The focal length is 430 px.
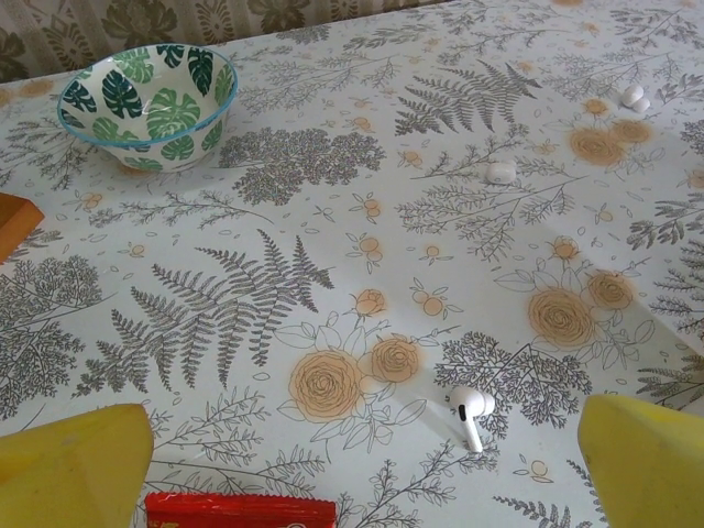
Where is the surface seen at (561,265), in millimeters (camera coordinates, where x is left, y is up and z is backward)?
(-136, -1, -283)

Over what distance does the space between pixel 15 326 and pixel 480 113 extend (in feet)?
1.238

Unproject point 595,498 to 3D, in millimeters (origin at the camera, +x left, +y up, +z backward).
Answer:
(-116, -113, -204)

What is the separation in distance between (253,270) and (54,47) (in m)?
0.340

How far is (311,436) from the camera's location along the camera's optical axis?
221 millimetres

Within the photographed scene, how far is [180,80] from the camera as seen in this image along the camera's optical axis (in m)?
0.348

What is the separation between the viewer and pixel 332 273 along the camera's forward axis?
0.916 ft

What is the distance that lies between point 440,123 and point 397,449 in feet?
0.876

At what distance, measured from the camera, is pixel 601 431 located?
0.292 ft

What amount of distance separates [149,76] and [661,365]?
1.357 feet

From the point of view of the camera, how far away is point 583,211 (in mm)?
310

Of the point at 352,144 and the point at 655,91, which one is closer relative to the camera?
the point at 352,144

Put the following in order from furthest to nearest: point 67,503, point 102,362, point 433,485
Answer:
1. point 102,362
2. point 433,485
3. point 67,503

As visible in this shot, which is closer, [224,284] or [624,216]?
[224,284]

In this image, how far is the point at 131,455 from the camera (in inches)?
3.55

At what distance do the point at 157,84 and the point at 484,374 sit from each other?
0.332 m

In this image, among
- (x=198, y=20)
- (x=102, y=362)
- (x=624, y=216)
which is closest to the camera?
(x=102, y=362)

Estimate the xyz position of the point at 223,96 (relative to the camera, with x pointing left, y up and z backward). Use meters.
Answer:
(0.102, 0.130, -0.330)

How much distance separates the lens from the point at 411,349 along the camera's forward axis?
249 millimetres

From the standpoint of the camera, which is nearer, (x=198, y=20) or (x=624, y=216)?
(x=624, y=216)

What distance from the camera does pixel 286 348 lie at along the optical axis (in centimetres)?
25.0

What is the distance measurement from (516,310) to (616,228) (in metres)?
0.108

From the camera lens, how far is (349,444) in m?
0.219
